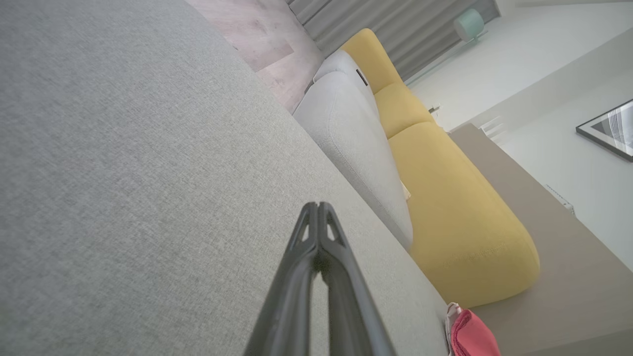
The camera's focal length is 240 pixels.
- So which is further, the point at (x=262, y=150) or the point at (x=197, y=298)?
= point at (x=262, y=150)
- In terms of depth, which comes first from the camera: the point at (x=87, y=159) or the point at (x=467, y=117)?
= point at (x=87, y=159)
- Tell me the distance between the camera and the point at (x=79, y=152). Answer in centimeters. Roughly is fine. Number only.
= 13
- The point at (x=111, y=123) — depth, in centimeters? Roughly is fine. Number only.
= 16
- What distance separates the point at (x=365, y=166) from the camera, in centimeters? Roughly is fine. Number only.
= 74
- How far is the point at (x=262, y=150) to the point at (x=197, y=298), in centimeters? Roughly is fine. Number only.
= 17
